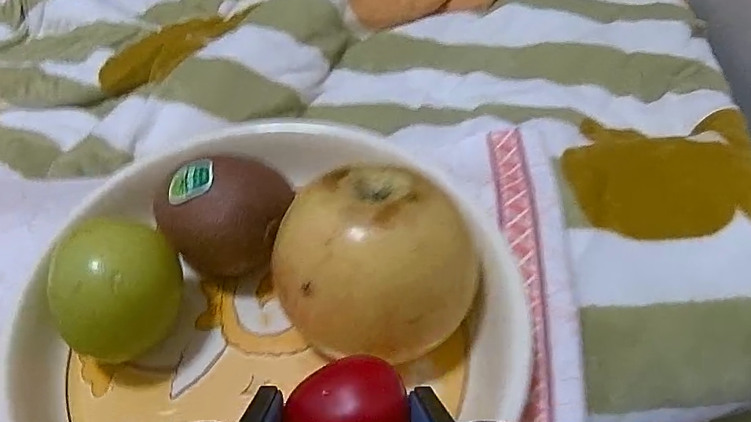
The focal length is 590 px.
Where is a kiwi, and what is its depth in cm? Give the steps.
Pixel: (221, 209)
Edges: (195, 270), (240, 157)
Apparent span = √((240 - 195)² + (270 - 157)²) = 122 px
Real span ≈ 4.9 cm
Depth = focal length · real span / apparent span = 590 · 4.9 / 122 = 23.7 cm
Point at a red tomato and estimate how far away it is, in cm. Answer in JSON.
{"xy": [348, 415], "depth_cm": 13.4}
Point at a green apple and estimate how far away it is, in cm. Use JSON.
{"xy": [117, 280], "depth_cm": 19.9}
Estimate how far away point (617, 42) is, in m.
0.618
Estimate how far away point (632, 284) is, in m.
0.368
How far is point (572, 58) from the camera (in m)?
0.613
